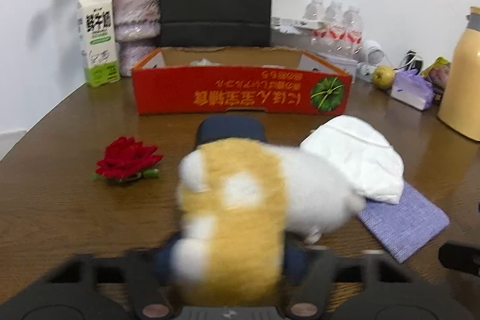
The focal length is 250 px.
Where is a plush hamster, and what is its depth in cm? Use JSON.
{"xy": [242, 191], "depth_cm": 11.9}
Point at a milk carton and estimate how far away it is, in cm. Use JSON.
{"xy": [95, 13], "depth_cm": 40.7}
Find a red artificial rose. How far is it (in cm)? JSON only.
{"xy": [127, 157], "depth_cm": 20.6}
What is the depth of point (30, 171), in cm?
23.5
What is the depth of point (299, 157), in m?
0.15
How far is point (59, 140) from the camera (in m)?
0.29
